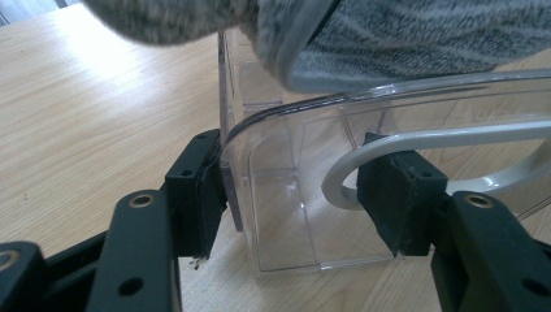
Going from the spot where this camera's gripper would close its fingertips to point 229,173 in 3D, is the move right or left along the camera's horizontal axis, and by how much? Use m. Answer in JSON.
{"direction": "left", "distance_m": 0.019}

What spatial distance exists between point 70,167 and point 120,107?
73mm

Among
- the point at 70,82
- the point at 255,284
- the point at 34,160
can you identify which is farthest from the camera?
the point at 70,82

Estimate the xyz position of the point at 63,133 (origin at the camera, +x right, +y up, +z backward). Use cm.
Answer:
(-19.1, 2.1, -25.1)

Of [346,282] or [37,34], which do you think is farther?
[37,34]

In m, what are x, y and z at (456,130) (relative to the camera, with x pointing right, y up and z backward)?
(0.057, 0.008, -0.089)

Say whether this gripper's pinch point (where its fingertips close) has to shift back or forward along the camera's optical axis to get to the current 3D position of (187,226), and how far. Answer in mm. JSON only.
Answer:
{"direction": "back", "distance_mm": 27}

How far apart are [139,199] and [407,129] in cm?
8.3

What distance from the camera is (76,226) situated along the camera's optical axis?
19.8 cm

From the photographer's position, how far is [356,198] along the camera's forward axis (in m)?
0.11

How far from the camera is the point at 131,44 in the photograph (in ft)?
1.11

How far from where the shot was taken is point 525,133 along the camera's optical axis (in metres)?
0.09

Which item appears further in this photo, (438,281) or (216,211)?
(216,211)

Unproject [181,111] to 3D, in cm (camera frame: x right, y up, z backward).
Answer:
(-9.0, 4.3, -27.0)

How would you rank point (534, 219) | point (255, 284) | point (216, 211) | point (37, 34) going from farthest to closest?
point (37, 34) > point (534, 219) > point (255, 284) > point (216, 211)

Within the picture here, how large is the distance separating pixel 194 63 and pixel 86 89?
0.370 ft

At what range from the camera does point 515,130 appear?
8.5cm

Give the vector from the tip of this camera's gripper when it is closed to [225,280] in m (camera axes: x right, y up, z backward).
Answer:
(-0.036, -0.083, -0.071)

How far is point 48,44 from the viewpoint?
13.17 inches

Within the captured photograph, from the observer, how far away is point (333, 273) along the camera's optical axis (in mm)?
181

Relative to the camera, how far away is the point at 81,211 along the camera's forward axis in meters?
0.20

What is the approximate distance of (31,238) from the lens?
0.19 metres

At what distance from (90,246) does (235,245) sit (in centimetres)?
12.9

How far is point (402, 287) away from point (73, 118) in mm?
305

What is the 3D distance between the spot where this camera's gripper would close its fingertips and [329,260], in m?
0.11

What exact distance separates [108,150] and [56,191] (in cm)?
4.8

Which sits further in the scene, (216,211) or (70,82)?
(70,82)
